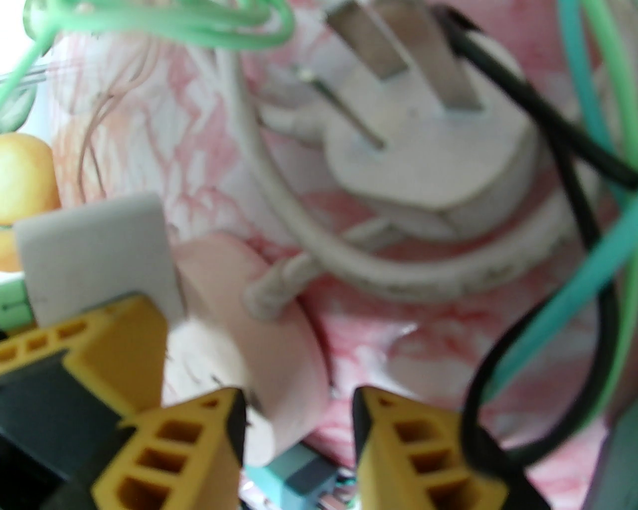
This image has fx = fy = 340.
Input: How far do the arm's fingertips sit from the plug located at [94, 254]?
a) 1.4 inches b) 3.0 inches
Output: b
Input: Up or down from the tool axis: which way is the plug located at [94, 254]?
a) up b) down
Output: a
